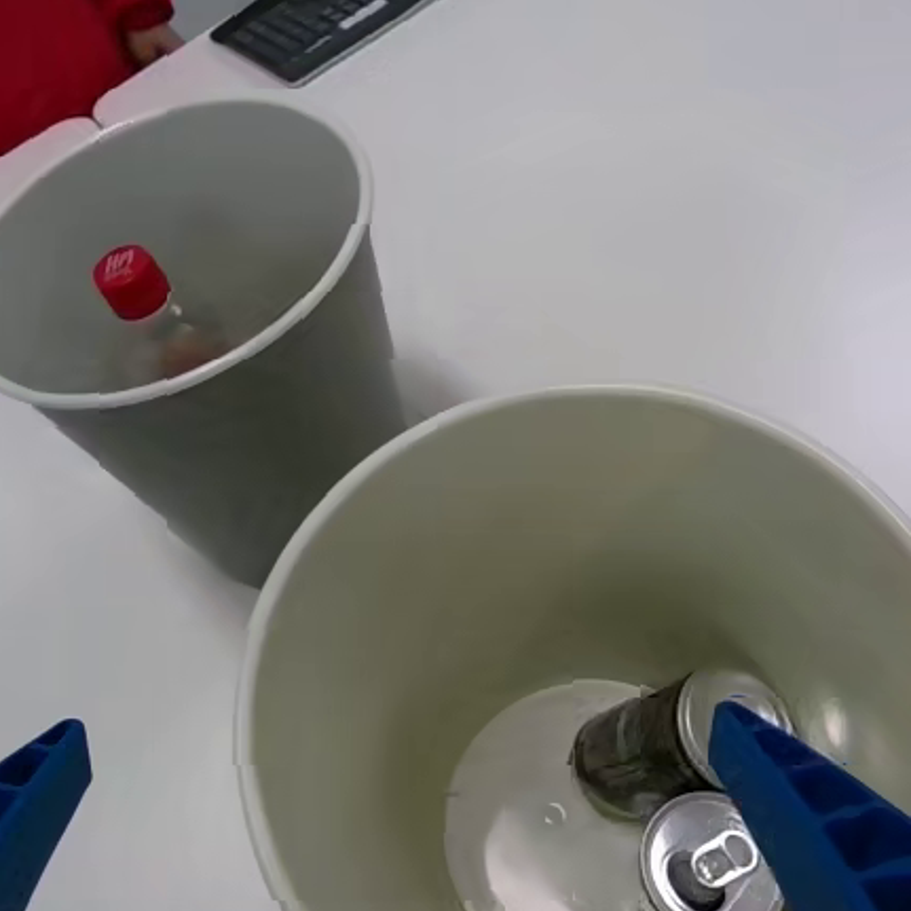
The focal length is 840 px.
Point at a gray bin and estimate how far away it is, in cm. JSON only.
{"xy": [275, 225], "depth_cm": 47.4}
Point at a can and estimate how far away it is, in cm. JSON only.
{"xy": [698, 867], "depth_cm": 33.0}
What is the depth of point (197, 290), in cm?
50.5
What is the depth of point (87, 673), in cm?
53.0
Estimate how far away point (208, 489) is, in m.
0.409
